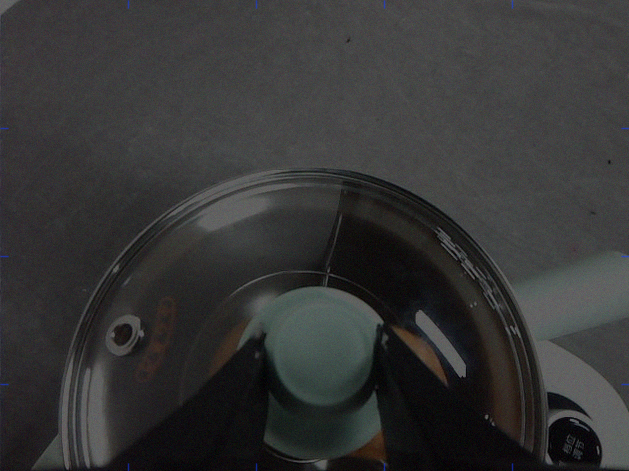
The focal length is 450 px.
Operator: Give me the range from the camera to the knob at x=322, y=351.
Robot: Approximately 11.2 centimetres.
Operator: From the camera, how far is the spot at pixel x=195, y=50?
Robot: Approximately 39.7 centimetres.
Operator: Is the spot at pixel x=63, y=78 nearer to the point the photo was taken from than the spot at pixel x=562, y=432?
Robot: No.
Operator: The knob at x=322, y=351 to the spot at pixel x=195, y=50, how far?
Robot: Approximately 36.2 centimetres.
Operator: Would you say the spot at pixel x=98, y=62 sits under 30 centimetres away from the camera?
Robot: No.
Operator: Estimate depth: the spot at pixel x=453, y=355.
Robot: Approximately 16.9 centimetres.
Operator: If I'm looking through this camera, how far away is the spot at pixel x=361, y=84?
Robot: Approximately 38.8 centimetres.
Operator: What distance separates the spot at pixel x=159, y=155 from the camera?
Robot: Approximately 35.3 centimetres.
